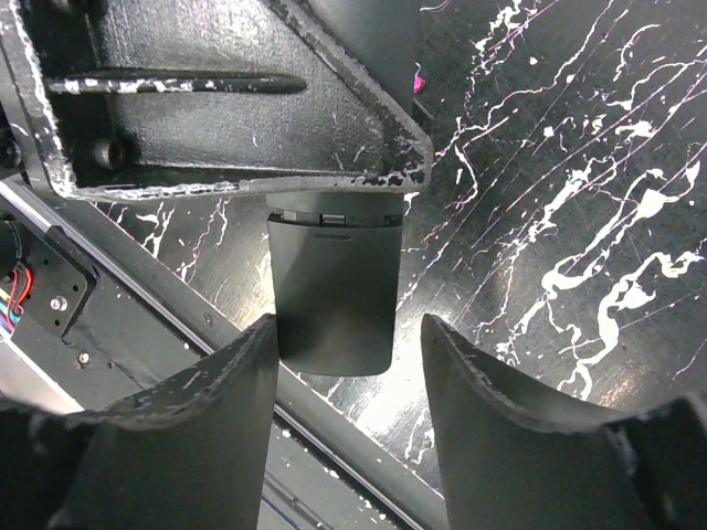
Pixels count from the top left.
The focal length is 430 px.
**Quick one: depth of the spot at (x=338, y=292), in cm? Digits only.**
12.7

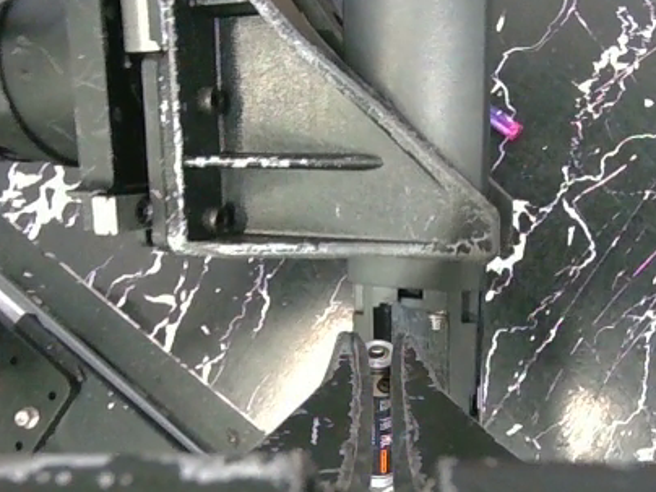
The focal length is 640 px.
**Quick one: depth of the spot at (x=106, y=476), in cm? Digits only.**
3.5

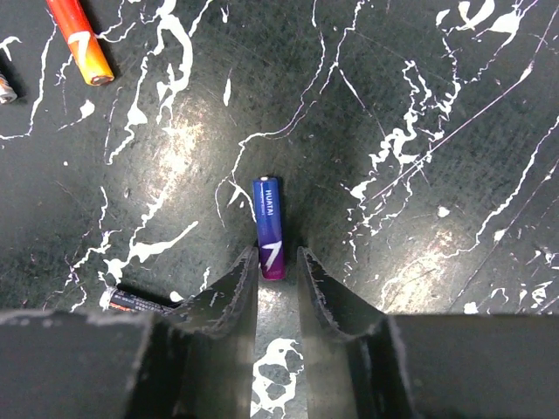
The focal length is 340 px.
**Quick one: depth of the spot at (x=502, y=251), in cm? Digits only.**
14.8

